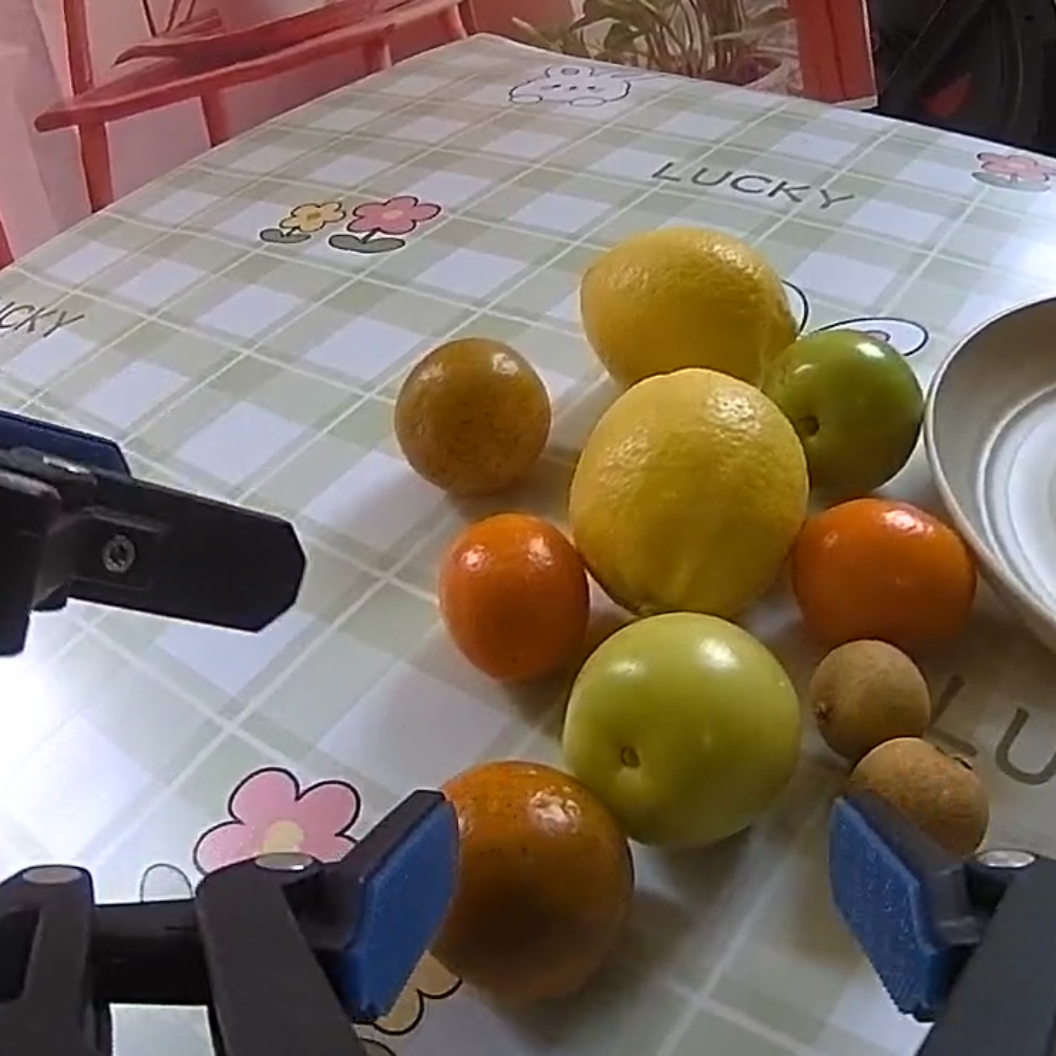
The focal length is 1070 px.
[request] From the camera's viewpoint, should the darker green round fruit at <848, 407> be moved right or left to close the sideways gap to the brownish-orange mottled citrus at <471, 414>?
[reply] left
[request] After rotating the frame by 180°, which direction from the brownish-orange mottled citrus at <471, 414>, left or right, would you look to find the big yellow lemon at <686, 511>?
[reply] left
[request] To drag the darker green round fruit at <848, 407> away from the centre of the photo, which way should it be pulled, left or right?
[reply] right
